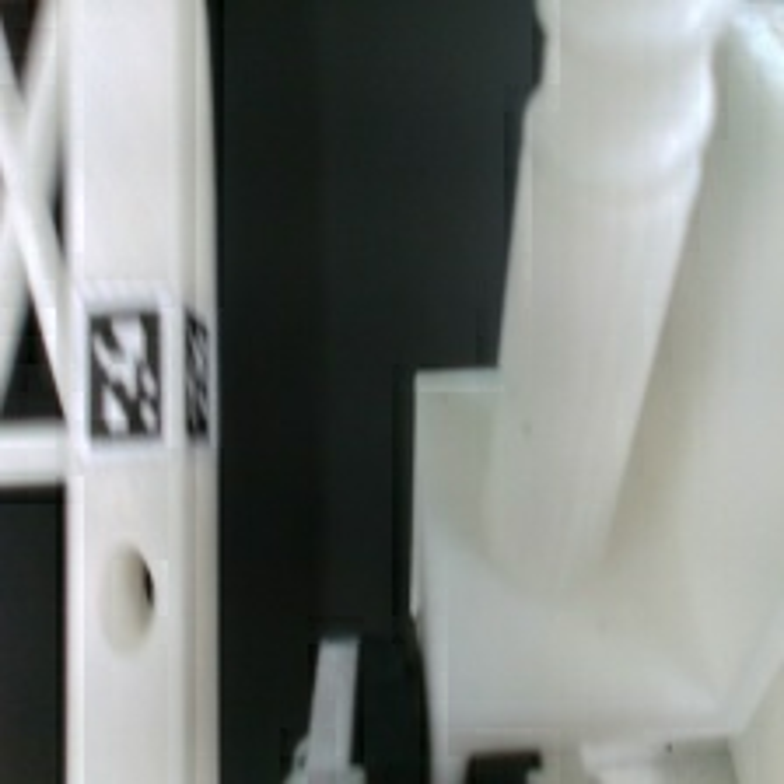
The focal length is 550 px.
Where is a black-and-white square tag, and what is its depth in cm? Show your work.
Pixel: (124, 386)
Endpoints: (89, 374), (159, 374)
Size in pixels = 159 - 89 = 70 px
Actual size ≈ 1.8 cm
Distance from the camera = focal length · actual size / size in pixels = 550 · 1.8 / 70 = 14.1 cm
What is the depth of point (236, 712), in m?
0.169
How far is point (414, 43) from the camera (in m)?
0.185
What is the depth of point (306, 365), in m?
0.178
